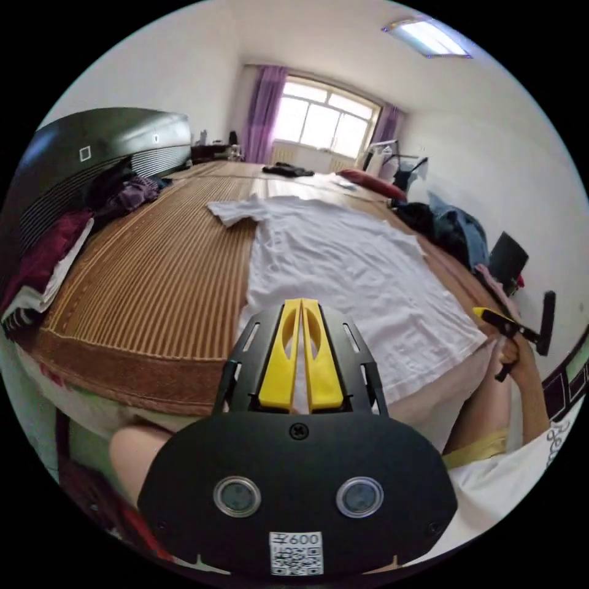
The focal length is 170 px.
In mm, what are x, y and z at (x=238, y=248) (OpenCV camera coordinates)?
(-143, -124, 395)

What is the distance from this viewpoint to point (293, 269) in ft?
1.219

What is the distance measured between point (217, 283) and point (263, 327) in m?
0.250

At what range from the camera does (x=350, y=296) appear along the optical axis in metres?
0.359

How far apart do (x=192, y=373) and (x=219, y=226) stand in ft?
1.376

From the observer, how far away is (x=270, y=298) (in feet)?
0.992

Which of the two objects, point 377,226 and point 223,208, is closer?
point 223,208

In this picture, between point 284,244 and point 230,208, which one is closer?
point 284,244

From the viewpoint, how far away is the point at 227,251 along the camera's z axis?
15.02 inches

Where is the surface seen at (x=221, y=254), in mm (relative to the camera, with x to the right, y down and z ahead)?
(-173, -103, 366)

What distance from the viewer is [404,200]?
1.673m

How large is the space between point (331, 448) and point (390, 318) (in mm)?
346

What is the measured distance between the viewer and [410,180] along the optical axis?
258.3 cm

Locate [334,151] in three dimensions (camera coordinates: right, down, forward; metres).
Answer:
(0.987, -4.034, 3.653)

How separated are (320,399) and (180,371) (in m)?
0.209

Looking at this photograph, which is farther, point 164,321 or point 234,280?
point 234,280

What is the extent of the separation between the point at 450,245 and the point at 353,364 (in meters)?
1.275

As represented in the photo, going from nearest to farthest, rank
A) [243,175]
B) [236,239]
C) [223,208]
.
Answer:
[236,239] → [223,208] → [243,175]

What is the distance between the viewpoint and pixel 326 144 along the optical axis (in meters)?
3.507

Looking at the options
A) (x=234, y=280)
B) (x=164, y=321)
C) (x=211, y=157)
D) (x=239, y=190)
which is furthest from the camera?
(x=211, y=157)

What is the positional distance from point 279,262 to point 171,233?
1.070ft

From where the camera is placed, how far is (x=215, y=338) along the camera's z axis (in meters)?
0.232

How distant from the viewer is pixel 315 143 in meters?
3.476
